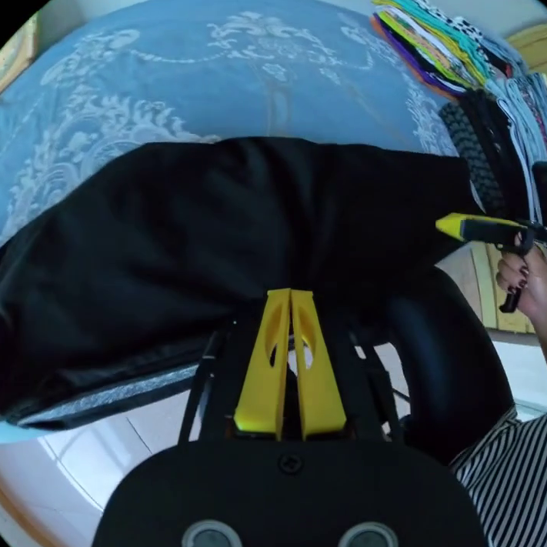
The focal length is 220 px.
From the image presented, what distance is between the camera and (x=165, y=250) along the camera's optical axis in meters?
0.261

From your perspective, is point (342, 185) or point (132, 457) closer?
point (342, 185)

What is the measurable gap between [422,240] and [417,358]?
0.260 meters

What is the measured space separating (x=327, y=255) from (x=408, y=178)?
28.4 centimetres

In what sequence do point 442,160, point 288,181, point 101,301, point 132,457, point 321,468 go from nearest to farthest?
point 321,468 < point 101,301 < point 288,181 < point 442,160 < point 132,457

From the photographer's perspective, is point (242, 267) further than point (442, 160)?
No

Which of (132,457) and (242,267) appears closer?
(242,267)

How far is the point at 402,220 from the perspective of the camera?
384 millimetres

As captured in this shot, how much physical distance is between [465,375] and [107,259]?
64.3 centimetres

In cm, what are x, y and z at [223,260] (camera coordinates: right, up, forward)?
(-6.6, 1.8, 28.2)

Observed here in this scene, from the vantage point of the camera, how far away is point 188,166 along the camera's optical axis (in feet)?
0.890

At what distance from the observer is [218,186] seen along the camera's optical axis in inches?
11.15

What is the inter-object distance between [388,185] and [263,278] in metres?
0.318

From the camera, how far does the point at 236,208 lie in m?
0.290

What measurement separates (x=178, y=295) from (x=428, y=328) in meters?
0.463

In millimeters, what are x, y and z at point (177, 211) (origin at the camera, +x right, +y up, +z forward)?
(-125, 83, 265)

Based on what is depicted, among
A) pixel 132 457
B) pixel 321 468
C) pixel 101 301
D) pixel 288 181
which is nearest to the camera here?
pixel 321 468

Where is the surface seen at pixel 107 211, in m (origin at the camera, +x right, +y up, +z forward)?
(-0.222, 0.089, 0.239)

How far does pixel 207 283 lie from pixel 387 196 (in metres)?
0.365

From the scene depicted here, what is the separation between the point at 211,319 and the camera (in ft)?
0.903

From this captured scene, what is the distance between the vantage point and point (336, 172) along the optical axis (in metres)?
0.344

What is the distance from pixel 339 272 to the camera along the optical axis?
35.1 cm

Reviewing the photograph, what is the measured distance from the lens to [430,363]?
0.356 meters
